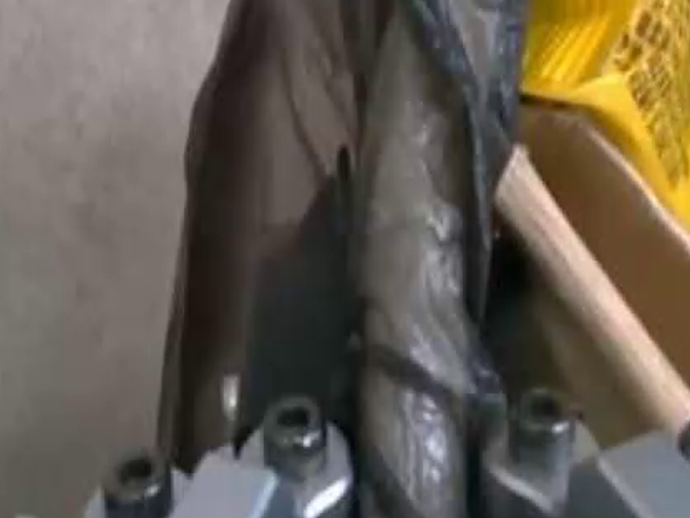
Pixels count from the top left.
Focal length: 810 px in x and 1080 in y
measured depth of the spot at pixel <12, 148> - 0.333 meters
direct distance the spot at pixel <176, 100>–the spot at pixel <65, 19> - 0.056 meters
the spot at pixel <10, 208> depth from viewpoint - 0.328 meters
